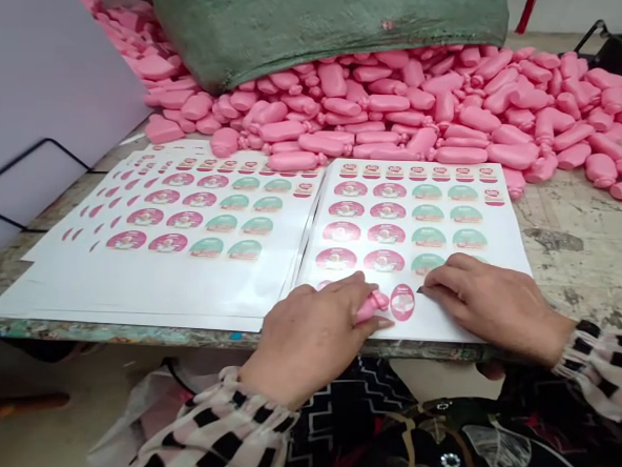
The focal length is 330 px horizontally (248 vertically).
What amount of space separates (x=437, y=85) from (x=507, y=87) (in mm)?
123

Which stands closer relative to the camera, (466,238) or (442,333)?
(442,333)

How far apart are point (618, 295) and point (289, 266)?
1.243 feet

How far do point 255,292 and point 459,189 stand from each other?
1.009 feet

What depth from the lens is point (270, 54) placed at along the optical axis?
519 mm

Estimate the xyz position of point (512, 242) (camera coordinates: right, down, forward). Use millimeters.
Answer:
(238, 15, 352)

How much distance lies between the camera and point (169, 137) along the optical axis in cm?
62.1

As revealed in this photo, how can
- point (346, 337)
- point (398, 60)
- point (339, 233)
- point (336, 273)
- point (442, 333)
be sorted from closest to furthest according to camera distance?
point (346, 337), point (442, 333), point (336, 273), point (339, 233), point (398, 60)

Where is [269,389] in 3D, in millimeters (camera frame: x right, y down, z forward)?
(-25, 135, 234)

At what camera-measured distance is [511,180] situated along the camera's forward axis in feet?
1.38

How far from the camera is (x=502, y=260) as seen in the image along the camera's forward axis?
337 millimetres

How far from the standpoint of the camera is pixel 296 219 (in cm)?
45.4

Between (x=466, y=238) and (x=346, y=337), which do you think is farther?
(x=466, y=238)

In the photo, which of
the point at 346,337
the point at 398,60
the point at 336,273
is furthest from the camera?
the point at 398,60

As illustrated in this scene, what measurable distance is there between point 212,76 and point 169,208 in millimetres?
317

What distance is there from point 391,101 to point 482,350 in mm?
497

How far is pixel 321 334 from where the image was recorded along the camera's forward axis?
0.25m

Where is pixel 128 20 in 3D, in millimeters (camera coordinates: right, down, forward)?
(-441, -705, 893)

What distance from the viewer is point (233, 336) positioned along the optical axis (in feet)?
1.21

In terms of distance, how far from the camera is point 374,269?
14.08 inches

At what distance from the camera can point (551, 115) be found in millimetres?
465

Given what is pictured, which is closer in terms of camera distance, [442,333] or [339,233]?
[442,333]

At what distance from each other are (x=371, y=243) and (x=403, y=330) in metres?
0.13
